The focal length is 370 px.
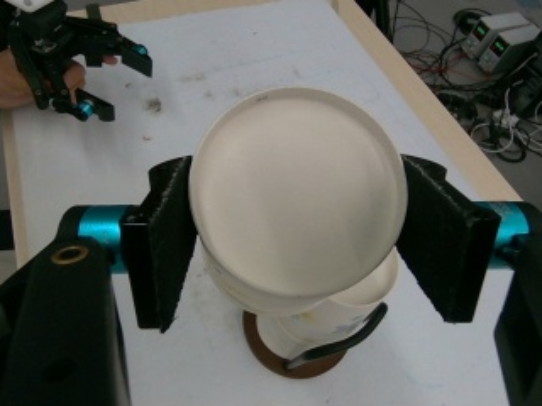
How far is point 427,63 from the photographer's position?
5.371 feet

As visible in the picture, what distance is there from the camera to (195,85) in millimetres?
506

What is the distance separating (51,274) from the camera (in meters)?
0.063

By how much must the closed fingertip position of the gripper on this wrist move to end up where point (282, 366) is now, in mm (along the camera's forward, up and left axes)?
(218, -140, -3)

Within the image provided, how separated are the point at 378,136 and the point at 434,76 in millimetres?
1718

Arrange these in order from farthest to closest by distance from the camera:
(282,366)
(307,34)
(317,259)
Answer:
(307,34)
(282,366)
(317,259)

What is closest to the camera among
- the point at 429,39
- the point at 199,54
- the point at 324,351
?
the point at 324,351

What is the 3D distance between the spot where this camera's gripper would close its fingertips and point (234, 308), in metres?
0.270

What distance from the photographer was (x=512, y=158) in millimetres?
1372

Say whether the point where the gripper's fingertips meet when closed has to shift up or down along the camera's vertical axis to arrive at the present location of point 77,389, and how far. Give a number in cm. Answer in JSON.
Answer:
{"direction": "down", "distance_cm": 1.7}

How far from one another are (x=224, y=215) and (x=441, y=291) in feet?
0.182

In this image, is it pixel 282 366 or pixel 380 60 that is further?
pixel 380 60

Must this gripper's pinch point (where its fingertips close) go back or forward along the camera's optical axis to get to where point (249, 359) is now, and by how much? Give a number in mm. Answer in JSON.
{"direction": "forward", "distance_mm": 227}

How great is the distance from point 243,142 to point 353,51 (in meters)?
0.540

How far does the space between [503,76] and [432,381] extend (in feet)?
5.102

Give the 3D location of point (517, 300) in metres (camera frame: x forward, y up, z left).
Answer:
(0.073, -0.019, -0.048)

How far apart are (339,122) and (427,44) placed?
1892 millimetres

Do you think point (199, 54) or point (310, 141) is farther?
point (199, 54)

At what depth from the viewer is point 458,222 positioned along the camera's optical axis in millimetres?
79

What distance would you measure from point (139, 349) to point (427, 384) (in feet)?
0.885

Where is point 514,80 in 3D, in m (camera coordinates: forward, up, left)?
(1.472, 0.489, -0.967)

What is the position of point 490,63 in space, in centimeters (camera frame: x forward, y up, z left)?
(158.2, 59.9, -93.9)

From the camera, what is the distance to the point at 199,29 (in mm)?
565

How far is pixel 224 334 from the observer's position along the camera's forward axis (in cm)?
34.9

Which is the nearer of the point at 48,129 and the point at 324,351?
the point at 324,351

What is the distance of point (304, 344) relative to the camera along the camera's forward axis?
0.831 feet

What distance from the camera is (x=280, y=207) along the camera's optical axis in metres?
0.097
